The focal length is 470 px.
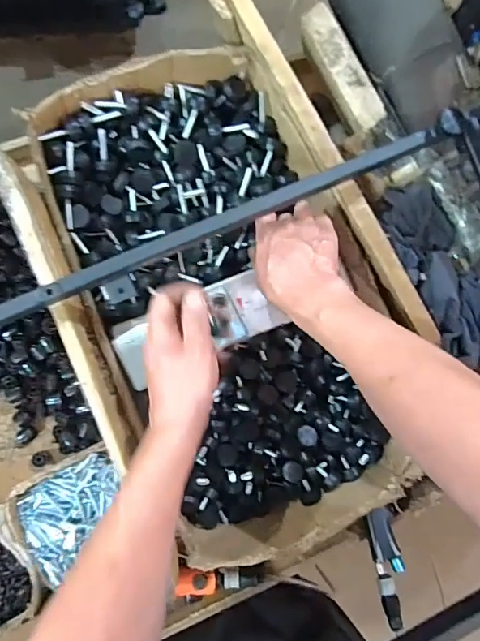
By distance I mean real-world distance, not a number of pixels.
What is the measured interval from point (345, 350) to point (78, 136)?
0.417m

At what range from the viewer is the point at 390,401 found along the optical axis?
0.401m

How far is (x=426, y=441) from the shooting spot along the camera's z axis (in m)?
0.374

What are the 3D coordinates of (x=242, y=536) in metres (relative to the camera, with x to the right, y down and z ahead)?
(0.003, 0.261, 0.563)

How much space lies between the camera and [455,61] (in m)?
0.558

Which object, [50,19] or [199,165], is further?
[50,19]

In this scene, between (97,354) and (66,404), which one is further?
(66,404)

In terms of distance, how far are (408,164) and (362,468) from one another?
0.395 meters

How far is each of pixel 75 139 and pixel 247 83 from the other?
9.49 inches

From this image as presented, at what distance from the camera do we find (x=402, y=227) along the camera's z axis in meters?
0.570

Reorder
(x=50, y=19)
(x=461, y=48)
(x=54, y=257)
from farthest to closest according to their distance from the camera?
(x=50, y=19) → (x=461, y=48) → (x=54, y=257)

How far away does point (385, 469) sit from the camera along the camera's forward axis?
24.18 inches

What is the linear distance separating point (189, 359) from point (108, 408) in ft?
0.408

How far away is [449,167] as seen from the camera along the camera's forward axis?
1.842ft

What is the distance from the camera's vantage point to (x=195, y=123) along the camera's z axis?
2.029ft

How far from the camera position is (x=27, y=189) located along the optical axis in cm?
51.5

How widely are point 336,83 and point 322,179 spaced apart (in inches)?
7.65

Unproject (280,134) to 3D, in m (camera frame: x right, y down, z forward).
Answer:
(0.053, -0.241, 0.618)

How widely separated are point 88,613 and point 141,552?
0.057 metres

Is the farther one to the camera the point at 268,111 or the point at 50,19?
the point at 50,19

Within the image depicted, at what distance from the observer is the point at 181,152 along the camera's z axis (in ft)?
2.042

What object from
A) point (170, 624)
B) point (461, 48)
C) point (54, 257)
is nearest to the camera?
point (54, 257)

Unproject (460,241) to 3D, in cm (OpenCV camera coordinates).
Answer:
(26.2, -9.4, 57.0)
